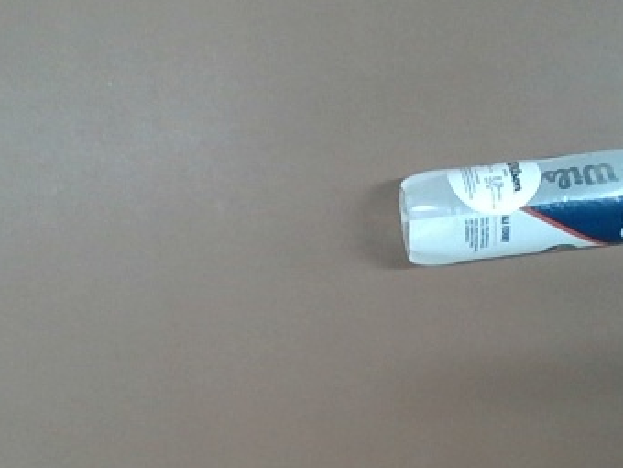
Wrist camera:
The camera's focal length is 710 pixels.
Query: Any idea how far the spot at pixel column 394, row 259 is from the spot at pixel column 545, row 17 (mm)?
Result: 232 millimetres
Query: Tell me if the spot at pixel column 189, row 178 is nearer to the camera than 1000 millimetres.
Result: yes
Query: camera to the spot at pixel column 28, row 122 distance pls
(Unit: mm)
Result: 625 millimetres
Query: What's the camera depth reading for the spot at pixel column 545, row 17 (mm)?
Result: 604 millimetres
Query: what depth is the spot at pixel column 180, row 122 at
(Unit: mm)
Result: 621 millimetres
